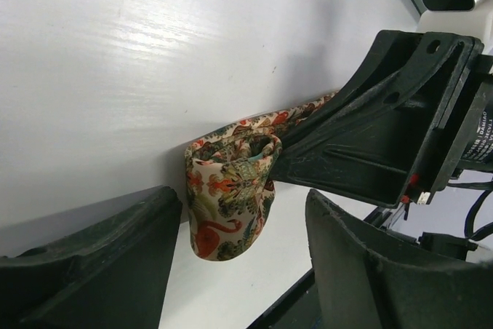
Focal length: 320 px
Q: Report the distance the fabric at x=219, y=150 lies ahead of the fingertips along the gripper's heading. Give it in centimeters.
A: 1.9cm
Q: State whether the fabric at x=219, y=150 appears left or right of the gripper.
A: left
